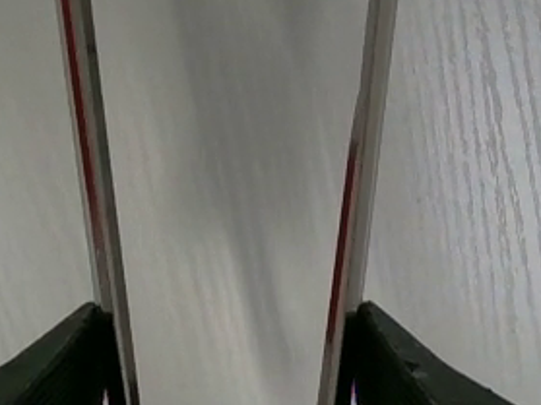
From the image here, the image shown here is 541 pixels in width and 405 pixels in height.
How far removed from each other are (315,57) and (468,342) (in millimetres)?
91

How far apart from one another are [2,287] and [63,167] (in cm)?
4.1

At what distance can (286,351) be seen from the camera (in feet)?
0.719

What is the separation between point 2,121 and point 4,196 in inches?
0.84

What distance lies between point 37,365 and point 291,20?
0.119 metres

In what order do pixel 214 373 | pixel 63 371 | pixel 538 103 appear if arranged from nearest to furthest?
1. pixel 63 371
2. pixel 538 103
3. pixel 214 373

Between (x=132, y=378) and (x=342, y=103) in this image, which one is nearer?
(x=342, y=103)

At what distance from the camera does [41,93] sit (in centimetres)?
20.3

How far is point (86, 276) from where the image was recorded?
0.708 ft

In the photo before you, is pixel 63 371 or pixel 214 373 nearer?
pixel 63 371

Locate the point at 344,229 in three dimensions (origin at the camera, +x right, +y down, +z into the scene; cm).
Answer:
(2.0, 0.8, 20.9)

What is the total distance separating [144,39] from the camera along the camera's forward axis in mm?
198

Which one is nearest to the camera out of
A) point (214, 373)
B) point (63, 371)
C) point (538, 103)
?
point (63, 371)

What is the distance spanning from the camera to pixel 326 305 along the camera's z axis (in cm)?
21.5

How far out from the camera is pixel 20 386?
0.321ft

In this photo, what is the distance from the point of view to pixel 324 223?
20.9 cm

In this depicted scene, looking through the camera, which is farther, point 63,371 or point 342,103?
point 342,103

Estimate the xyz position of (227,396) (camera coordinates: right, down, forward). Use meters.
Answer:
(-0.013, 0.057, 0.224)

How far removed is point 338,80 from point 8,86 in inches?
3.47

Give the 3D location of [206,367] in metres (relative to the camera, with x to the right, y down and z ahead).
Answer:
(-0.019, 0.048, 0.221)

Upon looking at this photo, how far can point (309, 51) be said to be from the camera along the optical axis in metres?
0.197

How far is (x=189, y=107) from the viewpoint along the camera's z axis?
20.2 cm
